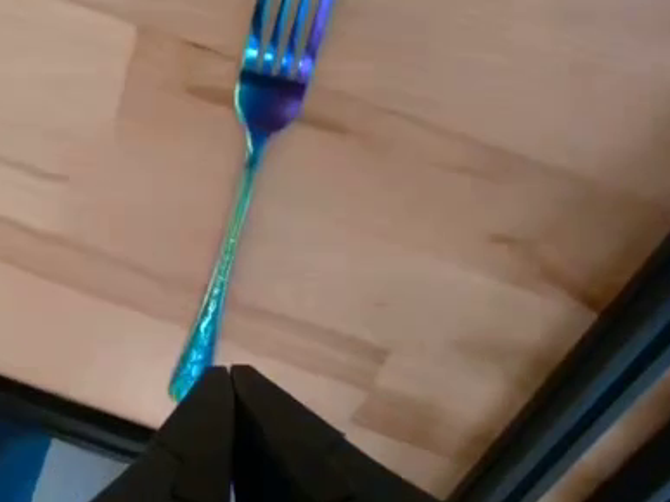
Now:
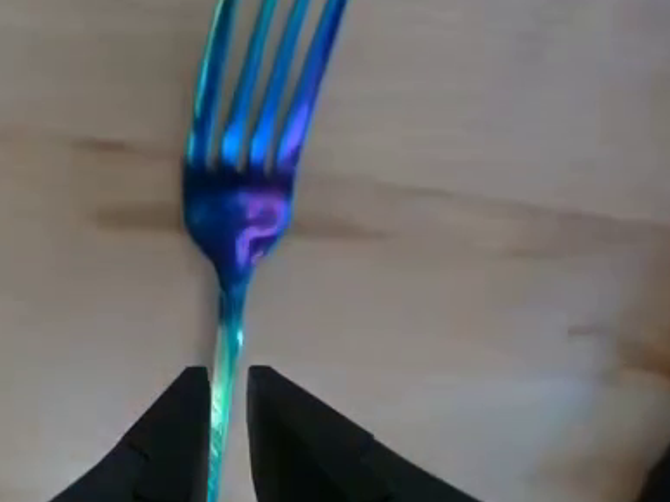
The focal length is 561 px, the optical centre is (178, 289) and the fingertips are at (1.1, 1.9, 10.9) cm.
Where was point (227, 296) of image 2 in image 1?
[253, 153]
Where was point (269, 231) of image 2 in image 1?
[285, 116]
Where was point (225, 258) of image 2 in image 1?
[256, 129]
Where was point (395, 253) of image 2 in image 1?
[372, 152]
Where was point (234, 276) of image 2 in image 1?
[259, 141]
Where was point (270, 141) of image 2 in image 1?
[294, 57]
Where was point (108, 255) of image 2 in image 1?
[187, 114]
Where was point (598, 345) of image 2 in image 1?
[511, 254]
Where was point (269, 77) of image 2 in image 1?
[295, 16]
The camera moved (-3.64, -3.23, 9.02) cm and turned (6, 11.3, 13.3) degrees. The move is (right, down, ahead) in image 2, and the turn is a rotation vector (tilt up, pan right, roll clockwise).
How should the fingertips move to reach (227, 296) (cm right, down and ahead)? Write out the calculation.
Same point in image 1: (253, 153)
Lens distortion: small
Without the rotation = (253, 153) rotated by (-6, -11.3, -13.3) degrees = (117, 213)
Shift in x = 117 - 227 = -110 px
Pixels from centre = 117 - 178 = -61 px
Depth = (focal length * move right - pixels from centre * move ahead) / shift = (561 * (-3.64) - (-61) * 9.02) / (-110) = (-2042.04 - (-550.22)) / (-110) = -1491.82 / (-110) = 13.6 cm
Right of the camera = (x - centre x) * depth / focal length = (227 - 178) * 13.6 / 561 = 1.2 cm
Down from the camera = (y - centre y) * depth / focal length = (296 - 289) * 13.6 / 561 = 0.2 cm
Offset = (right, down, depth) - fingertips = (1.2, 0.2, 13.6) - (1.1, 1.9, 10.9) = (0.1, -1.7, 2.7) cm
Between the fingers? no
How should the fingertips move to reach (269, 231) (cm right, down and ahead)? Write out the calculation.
Same point in image 1: (285, 116)
Lens distortion: small
Without the rotation = (285, 116) rotated by (-6, -11.3, -13.3) degrees = (138, 173)
Shift in x = 138 - 269 = -131 px
Pixels from centre = 138 - 178 = -40 px
Depth = (focal length * move right - pixels from centre * move ahead) / shift = (561 * (-3.64) - (-40) * 9.02) / (-131) = (-2042.04 - (-360.8)) / (-131) = -1681.24 / (-131) = 12.8 cm
Right of the camera = (x - centre x) * depth / focal length = (269 - 178) * 12.8 / 561 = 2.1 cm
Down from the camera = (y - centre y) * depth / focal length = (231 - 289) * 12.8 / 561 = -1.3 cm
Offset = (right, down, depth) - fingertips = (2.1, -1.3, 12.8) - (1.1, 1.9, 10.9) = (1.0, -3.2, 1.9) cm
Between the fingers? no
